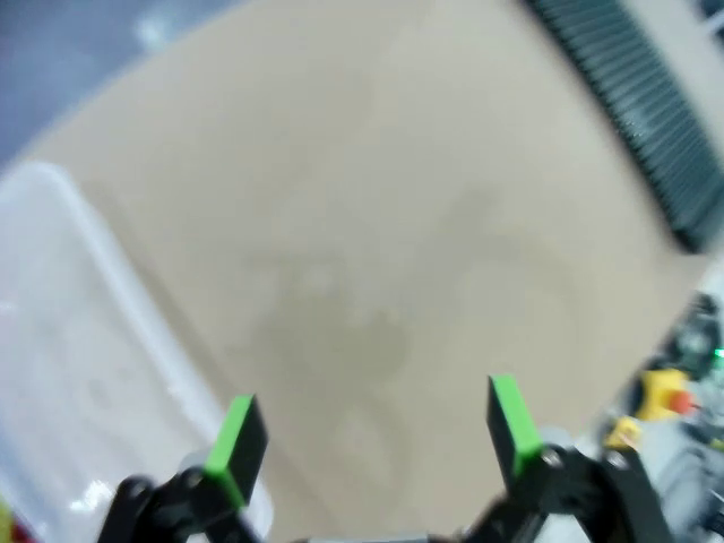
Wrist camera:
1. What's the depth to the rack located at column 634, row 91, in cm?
about 40.0 cm
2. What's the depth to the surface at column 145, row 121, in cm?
about 34.4 cm
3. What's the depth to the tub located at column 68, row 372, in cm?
about 32.0 cm
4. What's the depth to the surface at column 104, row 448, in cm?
about 32.1 cm
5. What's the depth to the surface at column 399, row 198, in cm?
about 37.3 cm
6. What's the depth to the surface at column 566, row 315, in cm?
about 39.3 cm
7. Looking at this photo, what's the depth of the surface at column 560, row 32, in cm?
about 38.9 cm
